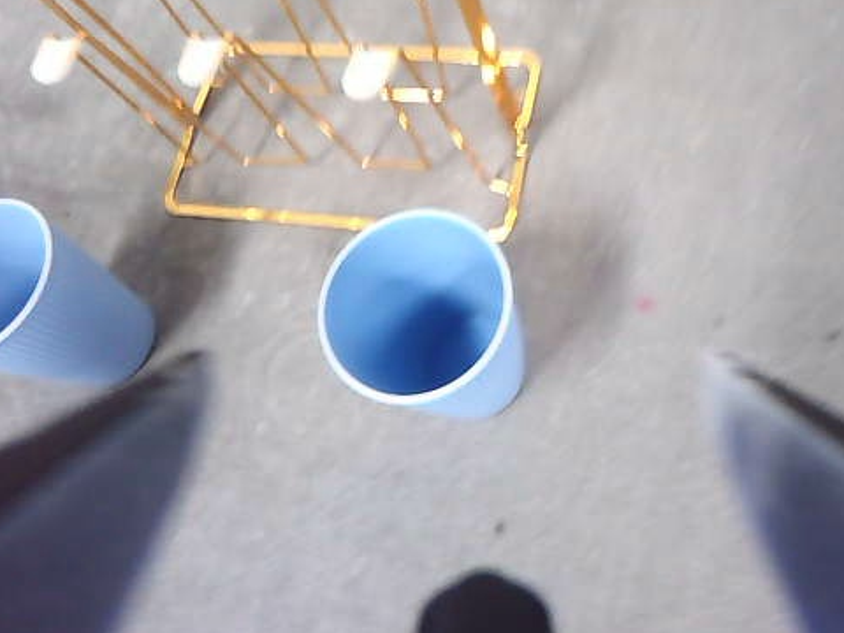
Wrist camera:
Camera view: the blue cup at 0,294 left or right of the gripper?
left

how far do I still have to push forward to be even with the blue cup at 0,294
Still 271 millimetres.

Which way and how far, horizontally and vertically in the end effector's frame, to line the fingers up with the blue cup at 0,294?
It's 255 millimetres to the left and 122 millimetres down.

